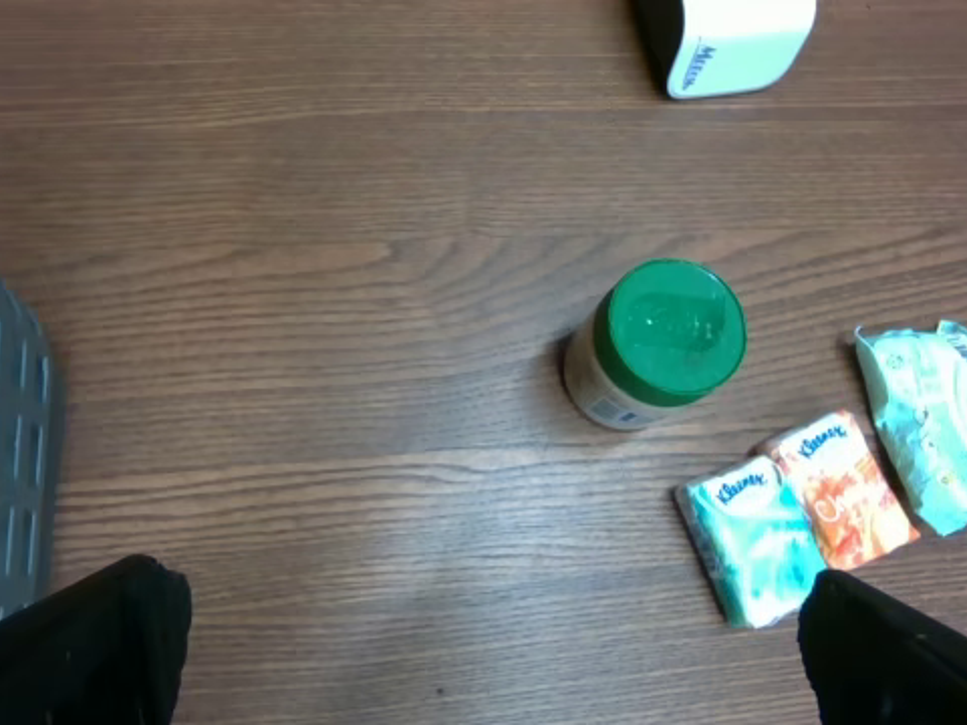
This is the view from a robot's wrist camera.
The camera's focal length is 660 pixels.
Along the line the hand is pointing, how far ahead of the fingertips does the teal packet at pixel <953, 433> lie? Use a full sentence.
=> The axial distance from the jaws to the teal packet at pixel <953, 433> is 9.2 inches.
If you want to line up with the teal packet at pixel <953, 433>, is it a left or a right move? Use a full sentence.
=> The teal packet at pixel <953, 433> lies to the gripper's right.
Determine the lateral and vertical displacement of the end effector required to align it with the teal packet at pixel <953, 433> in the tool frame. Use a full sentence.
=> To center the teal packet at pixel <953, 433> on the tool axis, the gripper moves 10.1 inches right and 4.7 inches down.
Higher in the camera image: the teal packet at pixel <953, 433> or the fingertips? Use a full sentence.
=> The teal packet at pixel <953, 433> is higher in the camera image.
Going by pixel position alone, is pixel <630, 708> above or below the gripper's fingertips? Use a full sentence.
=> In the picture, pixel <630, 708> is below the gripper's fingertips.
